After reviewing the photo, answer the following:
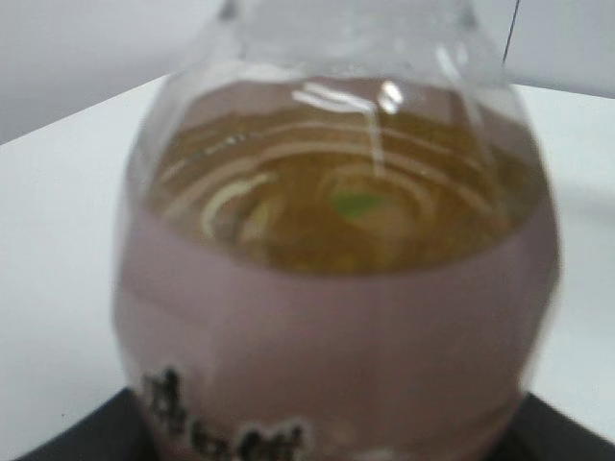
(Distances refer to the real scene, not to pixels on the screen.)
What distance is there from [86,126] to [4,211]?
0.12 metres

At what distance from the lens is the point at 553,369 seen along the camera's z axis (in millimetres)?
202

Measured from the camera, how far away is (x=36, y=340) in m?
0.20

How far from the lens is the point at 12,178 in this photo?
11.90 inches

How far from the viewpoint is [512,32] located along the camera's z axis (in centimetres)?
46.4

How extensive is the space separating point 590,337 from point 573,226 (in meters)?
0.09

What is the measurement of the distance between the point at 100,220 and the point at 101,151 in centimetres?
8.6

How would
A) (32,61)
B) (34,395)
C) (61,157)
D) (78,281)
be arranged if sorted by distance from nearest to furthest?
(34,395), (78,281), (61,157), (32,61)

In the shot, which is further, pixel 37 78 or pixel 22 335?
pixel 37 78

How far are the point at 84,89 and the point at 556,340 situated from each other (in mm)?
468

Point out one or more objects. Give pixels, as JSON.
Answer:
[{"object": "bottle", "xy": [336, 287]}]

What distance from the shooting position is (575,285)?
24.3 cm

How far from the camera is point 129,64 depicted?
1.641ft

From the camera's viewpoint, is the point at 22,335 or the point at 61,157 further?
the point at 61,157

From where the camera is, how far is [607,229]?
281 millimetres

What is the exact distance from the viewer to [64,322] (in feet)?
0.69

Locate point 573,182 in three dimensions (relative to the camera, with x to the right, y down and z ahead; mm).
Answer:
(180, -22, 322)

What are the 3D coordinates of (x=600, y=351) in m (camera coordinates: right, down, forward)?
(0.129, 0.060, 0.210)
